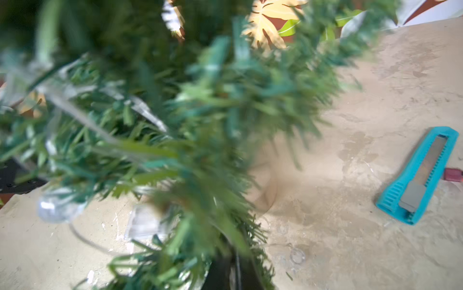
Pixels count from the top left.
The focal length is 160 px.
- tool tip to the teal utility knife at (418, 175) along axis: 0.098 metres
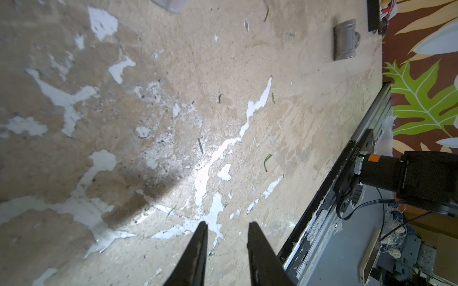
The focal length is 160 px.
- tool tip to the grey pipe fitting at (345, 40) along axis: 0.210 metres
